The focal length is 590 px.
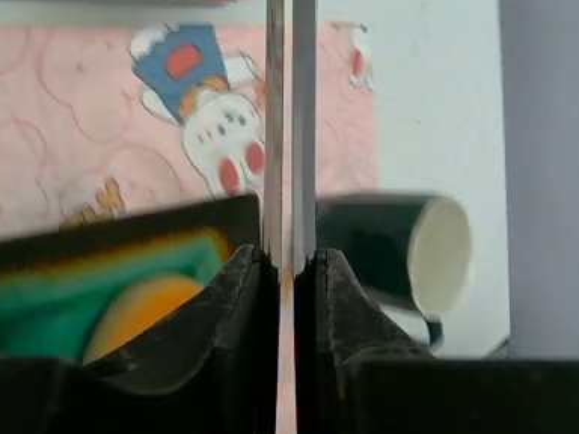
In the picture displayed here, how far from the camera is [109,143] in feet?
1.079

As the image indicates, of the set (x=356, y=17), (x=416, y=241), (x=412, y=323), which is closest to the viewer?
(x=416, y=241)

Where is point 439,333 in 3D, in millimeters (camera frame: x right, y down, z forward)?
(107, 83, 420)

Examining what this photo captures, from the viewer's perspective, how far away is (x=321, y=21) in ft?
1.464

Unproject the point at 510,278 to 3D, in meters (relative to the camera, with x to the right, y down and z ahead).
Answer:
(0.286, 0.079, 0.758)

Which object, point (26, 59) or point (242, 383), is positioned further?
point (26, 59)

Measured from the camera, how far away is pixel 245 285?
11.5 centimetres

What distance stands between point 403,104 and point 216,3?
22.4 cm

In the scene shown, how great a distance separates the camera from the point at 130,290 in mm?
331

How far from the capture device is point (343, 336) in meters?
0.088

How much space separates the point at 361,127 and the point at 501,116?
0.274 meters

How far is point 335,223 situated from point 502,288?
39.8 cm

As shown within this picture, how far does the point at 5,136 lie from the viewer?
0.290 meters

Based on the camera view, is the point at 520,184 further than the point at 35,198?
Yes

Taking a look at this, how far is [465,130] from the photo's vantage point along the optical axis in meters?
0.623

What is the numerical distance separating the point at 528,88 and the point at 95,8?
56.2 cm

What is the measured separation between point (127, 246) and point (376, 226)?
15.8 cm

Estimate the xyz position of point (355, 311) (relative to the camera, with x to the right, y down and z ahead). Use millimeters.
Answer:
(11, 16, 100)

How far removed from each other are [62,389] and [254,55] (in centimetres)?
37.8

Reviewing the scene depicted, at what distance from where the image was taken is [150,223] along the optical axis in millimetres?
327

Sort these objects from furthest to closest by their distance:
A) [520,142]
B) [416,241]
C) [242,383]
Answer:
[520,142], [416,241], [242,383]

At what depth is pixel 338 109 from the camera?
1.535 ft

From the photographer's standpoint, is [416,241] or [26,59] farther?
[416,241]
